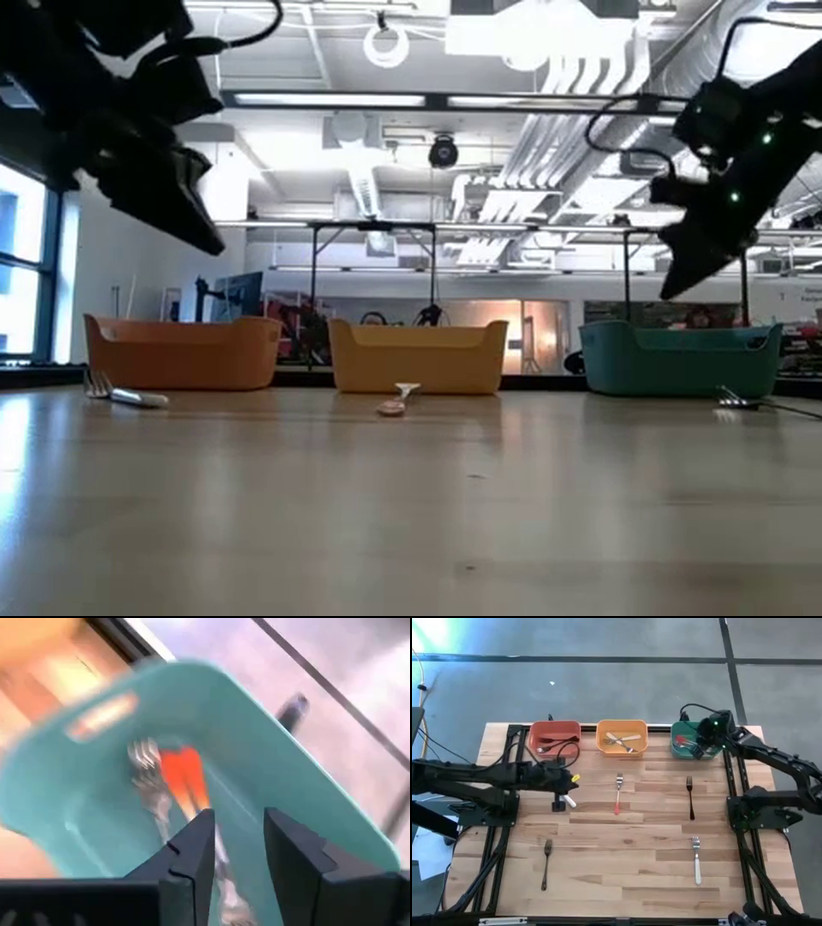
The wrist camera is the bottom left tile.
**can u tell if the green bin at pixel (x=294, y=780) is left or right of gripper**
Right

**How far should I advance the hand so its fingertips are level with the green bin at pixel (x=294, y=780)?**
8.0 cm

